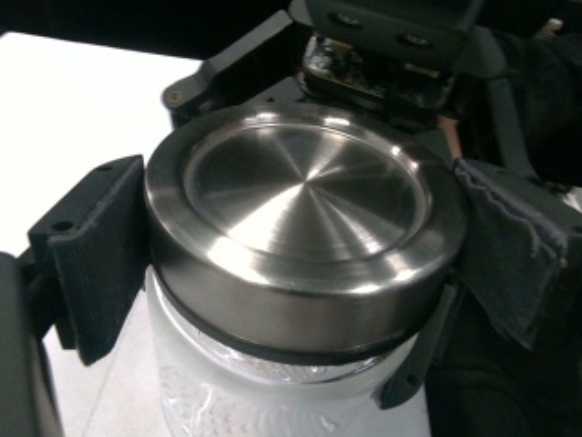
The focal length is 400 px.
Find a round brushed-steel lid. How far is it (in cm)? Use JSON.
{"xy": [308, 208], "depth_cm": 8.2}
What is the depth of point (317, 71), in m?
0.124
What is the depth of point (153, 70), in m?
0.488
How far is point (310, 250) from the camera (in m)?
0.074
